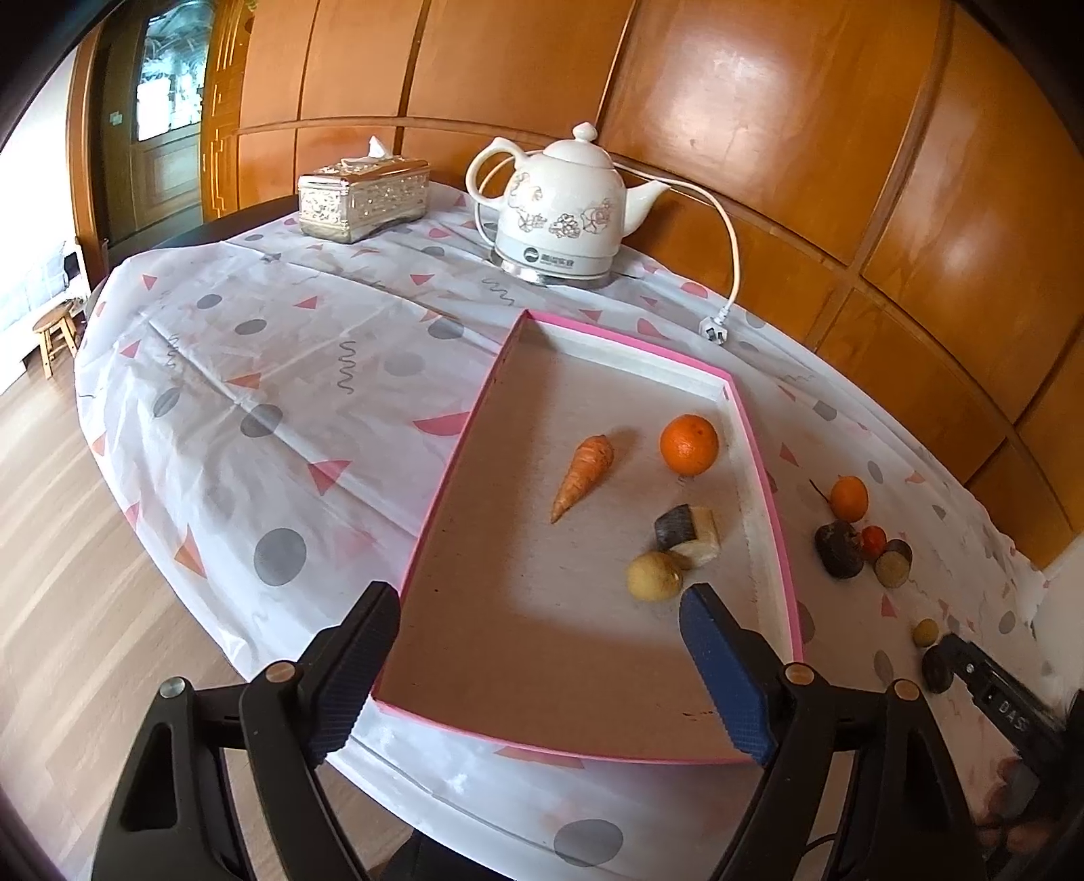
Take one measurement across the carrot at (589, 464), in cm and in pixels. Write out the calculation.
Physical size ≈ 5.2 cm
Edges: (565, 514), (604, 435)
Size in the image = √((604 - 565)² + (514 - 435)²) = 88 px
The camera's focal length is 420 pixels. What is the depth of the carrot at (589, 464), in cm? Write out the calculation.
Distance from the camera = focal length × physical size / size in the image = 420 × 5.2 / 88 = 24.8 cm
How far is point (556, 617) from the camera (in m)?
0.186
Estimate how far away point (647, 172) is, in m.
0.441
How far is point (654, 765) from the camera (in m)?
0.146
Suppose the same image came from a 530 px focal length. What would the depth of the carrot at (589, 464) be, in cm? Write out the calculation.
Distance from the camera = focal length × physical size / size in the image = 530 × 5.2 / 88 = 31.3 cm
